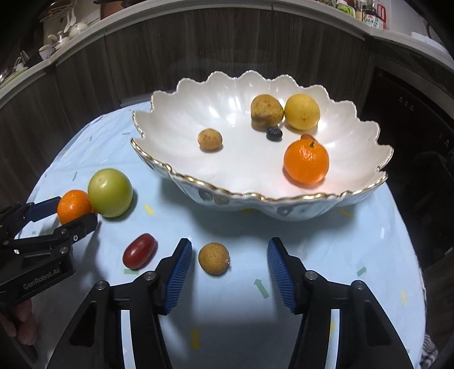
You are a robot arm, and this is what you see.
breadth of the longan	0.9 inches
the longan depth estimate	4.4 inches
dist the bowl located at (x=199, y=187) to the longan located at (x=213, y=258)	2.1 inches
